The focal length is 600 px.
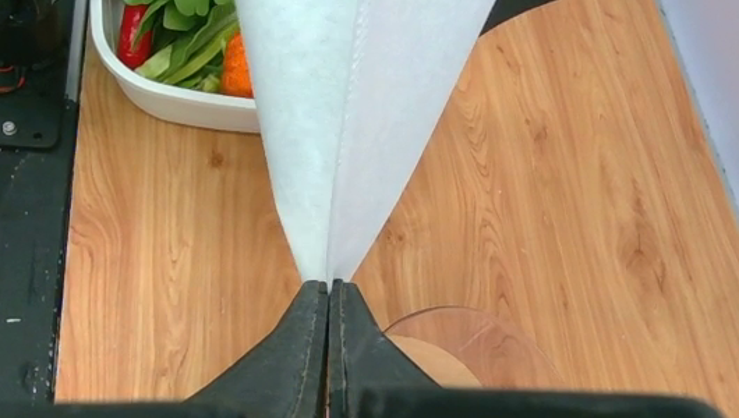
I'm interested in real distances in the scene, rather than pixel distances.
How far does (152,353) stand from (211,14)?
0.897 feet

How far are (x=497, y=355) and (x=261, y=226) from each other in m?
0.235

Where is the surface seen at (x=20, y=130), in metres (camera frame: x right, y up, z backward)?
(-0.278, 0.063, -0.457)

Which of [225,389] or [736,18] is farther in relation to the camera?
[736,18]

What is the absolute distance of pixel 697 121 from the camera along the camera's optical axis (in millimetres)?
766

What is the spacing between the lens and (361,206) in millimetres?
155

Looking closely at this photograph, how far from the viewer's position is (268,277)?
1.600 ft

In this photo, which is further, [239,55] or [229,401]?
[239,55]

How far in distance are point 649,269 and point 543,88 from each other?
8.95 inches

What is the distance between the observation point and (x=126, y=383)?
416 mm

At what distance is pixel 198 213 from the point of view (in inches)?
19.27

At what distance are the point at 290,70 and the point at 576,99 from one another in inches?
23.96

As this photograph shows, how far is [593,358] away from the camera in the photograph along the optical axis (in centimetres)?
56.4

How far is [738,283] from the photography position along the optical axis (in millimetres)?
671

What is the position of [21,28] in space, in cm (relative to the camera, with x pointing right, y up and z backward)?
(-25.7, 13.3, -42.6)

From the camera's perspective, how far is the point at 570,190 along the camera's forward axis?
0.644 m

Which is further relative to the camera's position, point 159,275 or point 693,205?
point 693,205
